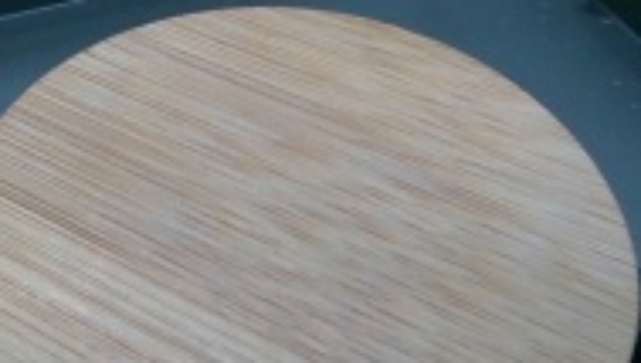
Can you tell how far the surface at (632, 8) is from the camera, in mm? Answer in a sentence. From the lens, the surface at (632, 8) is about 256 mm away.
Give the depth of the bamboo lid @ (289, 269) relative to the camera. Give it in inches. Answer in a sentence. In camera coordinates, the bamboo lid @ (289, 269) has a depth of 2.6 in.
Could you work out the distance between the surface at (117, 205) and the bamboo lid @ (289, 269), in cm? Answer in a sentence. The distance from the surface at (117, 205) to the bamboo lid @ (289, 269) is 1.8 cm.
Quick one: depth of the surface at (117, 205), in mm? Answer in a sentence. Looking through the camera, the surface at (117, 205) is about 69 mm away.
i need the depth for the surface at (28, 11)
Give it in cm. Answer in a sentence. The range from the camera to the surface at (28, 11) is 23.5 cm.
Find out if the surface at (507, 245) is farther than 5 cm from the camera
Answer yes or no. Yes.
